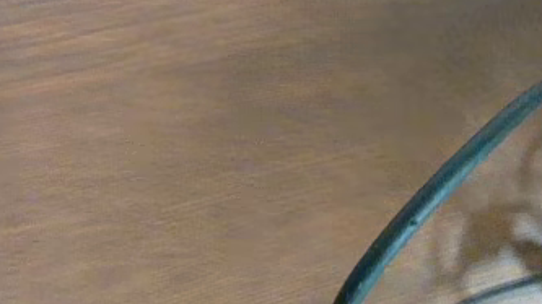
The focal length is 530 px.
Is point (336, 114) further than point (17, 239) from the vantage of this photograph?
Yes

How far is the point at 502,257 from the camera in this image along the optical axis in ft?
0.76

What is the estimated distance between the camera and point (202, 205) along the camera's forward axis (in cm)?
22.6

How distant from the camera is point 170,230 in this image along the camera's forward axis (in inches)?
8.76

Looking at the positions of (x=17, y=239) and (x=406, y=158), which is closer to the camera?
(x=17, y=239)

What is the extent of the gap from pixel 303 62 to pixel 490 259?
12.4 centimetres

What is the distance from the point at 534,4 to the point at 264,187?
16.6 centimetres

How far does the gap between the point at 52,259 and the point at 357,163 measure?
0.13 meters

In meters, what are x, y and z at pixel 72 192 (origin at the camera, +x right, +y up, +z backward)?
(-0.079, -0.017, -0.223)

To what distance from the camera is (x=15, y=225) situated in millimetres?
218

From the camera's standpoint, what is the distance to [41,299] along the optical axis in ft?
0.70

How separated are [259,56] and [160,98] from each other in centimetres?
4.7

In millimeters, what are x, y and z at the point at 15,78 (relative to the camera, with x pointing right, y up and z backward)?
(-103, 29, -231)

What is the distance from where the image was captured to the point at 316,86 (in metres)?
0.24

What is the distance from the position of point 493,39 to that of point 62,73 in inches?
7.77

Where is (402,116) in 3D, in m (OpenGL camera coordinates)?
(0.061, 0.017, -0.241)

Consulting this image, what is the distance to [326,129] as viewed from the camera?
0.24 metres

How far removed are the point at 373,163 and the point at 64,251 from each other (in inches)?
5.25

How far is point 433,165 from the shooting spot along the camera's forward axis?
0.780 feet

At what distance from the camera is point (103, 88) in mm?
233
